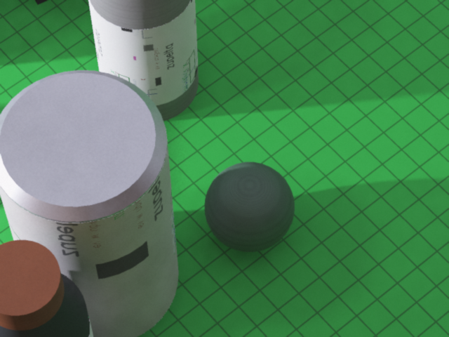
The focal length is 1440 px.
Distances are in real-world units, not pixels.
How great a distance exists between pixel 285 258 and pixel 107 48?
12.2cm

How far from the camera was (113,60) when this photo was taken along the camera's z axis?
25.28 inches

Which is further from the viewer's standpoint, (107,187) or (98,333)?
(98,333)

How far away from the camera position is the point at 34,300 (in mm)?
508

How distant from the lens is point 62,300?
526mm

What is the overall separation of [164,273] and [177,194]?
0.07 metres

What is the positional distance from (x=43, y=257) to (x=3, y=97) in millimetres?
187

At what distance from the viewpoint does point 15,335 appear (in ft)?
1.71

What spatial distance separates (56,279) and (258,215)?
0.13 metres

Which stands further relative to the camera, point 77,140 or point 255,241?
point 255,241

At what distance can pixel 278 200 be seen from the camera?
0.62 metres

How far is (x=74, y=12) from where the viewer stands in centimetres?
71.3

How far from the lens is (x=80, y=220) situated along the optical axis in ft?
1.71

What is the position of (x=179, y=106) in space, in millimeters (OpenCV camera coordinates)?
(-21, -29, 677)

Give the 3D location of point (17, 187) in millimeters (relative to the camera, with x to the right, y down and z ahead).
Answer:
(-75, 7, 523)

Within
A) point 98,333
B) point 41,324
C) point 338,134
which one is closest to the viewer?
point 41,324

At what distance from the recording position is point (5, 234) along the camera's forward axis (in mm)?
651

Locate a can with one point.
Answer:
(95,193)
